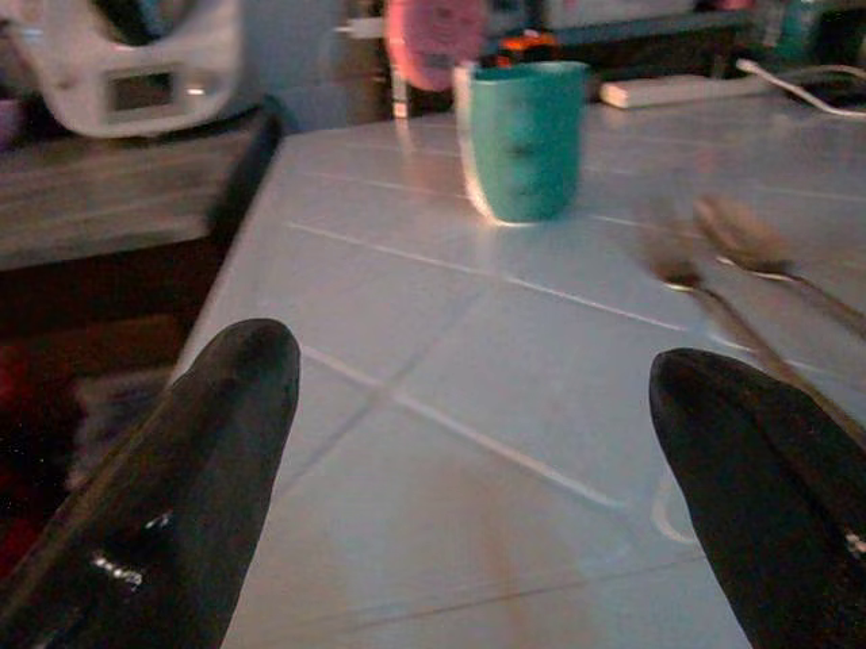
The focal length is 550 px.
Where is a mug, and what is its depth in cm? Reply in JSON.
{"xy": [521, 135], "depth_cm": 32.4}
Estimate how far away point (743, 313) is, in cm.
25.2
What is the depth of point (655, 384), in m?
0.099
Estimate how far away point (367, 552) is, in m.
0.165
